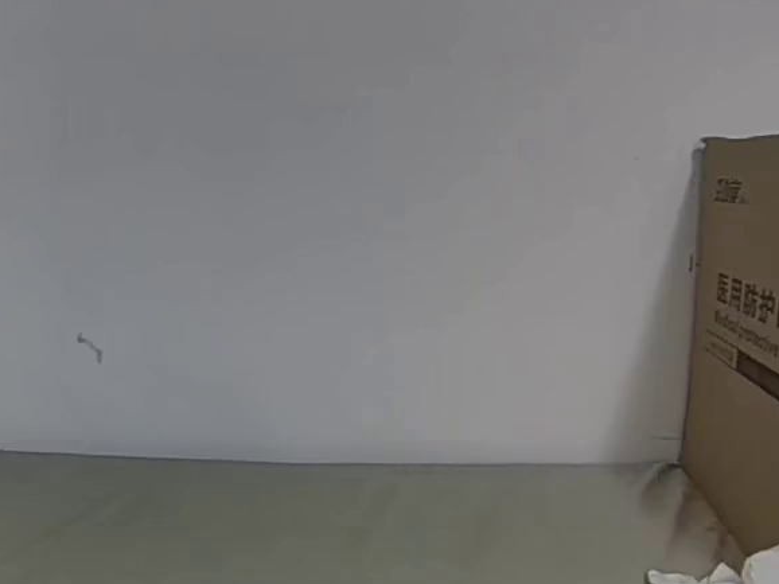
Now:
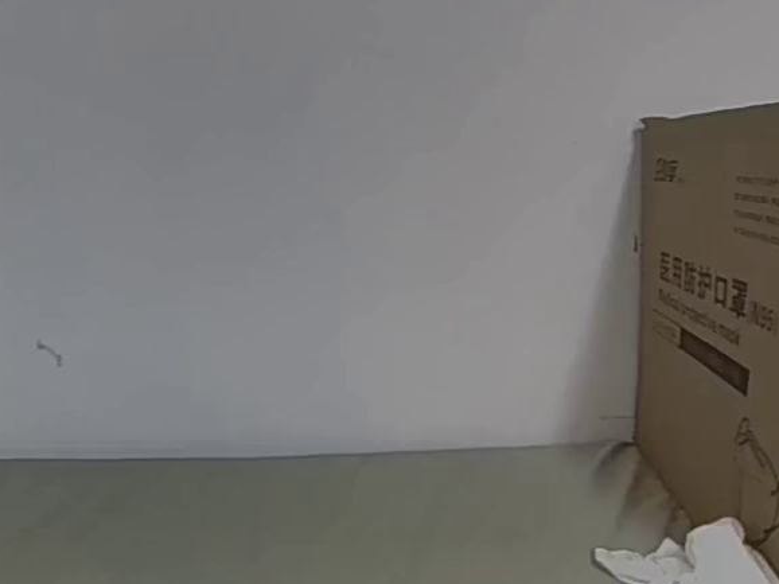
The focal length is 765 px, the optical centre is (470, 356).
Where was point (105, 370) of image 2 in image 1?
[146, 367]
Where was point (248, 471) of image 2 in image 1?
[289, 477]
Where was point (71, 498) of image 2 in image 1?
[107, 496]
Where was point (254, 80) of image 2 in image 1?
[314, 80]
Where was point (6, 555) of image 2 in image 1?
[39, 551]
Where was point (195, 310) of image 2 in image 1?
[242, 310]
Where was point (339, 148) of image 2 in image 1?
[397, 154]
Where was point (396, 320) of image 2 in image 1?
[446, 331]
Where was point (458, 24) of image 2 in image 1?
[522, 34]
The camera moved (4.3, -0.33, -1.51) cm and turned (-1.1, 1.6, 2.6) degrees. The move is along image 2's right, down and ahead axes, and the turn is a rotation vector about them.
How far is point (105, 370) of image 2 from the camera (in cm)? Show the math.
Match in image 1: (146, 367)
Lens distortion: too large to triangulate
Depth by eye ≈ 110.8 cm
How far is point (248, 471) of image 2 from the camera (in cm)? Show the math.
Match in image 1: (289, 477)
Lens distortion: too large to triangulate
Depth by eye ≈ 106.9 cm
